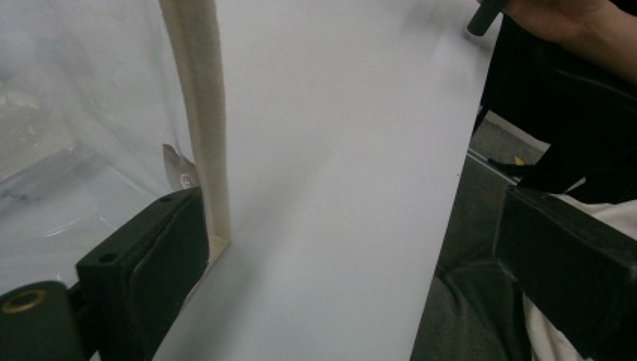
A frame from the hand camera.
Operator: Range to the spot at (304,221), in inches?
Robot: 7.6 in
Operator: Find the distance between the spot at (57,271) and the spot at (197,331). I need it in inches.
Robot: 2.5 in
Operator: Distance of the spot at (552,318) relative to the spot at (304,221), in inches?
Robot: 5.3 in
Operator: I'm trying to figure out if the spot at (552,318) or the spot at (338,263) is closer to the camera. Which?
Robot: the spot at (552,318)
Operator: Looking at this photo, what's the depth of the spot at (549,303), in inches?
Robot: 2.9 in
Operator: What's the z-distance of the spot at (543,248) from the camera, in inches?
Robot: 3.0 in
